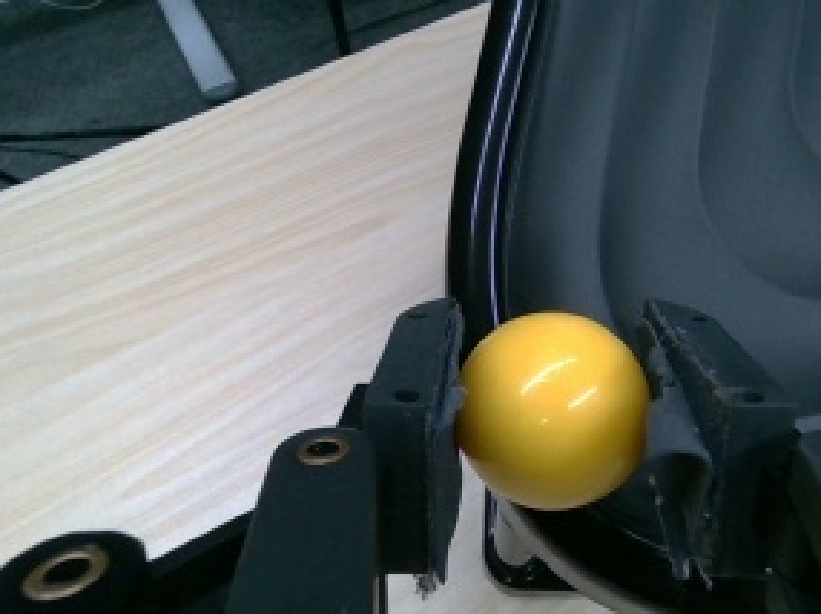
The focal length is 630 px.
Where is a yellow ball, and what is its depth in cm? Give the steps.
Position in the image: (552, 414)
Endpoints: (543, 509), (561, 315)
Span in pixels = √((561 − 543)² + (509 − 315)²) = 195 px
Real span ≈ 2.9 cm
Distance from the camera = focal length × real span / span in pixels = 630 × 2.9 / 195 = 9.4 cm
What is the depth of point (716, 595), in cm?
10.1
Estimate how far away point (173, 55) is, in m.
1.307
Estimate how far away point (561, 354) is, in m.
0.092
